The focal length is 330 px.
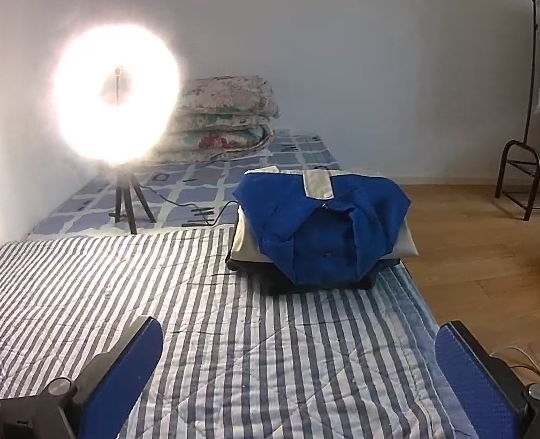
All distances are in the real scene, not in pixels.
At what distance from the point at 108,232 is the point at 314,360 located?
0.602 meters

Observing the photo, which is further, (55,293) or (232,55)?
(232,55)

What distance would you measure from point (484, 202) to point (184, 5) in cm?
193.9

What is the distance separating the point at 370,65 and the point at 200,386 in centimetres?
170.2

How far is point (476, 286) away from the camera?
38.05 inches

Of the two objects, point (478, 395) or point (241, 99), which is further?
point (241, 99)

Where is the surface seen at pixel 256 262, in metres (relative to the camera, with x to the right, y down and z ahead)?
(-0.023, 0.071, 0.540)

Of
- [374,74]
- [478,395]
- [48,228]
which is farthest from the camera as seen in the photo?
[374,74]

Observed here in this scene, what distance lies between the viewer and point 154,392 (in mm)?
364

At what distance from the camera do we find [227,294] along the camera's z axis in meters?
0.536

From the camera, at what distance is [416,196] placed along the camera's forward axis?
163.5 cm

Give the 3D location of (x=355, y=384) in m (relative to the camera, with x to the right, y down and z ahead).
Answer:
(0.102, 0.203, 0.360)

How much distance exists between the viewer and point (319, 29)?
1478 mm

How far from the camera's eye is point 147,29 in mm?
1410

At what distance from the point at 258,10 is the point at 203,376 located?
1.620 metres

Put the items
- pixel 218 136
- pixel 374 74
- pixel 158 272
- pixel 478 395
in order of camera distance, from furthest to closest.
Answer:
pixel 374 74
pixel 218 136
pixel 158 272
pixel 478 395

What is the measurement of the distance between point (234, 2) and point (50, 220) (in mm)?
1310

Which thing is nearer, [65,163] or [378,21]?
[65,163]

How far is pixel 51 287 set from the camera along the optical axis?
558 millimetres

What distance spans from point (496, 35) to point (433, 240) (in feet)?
4.713

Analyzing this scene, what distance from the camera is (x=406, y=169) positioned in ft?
6.113

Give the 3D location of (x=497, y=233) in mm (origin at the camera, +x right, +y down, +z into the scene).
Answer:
(1048, 68, 1261)

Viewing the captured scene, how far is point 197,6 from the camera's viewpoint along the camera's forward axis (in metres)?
1.387
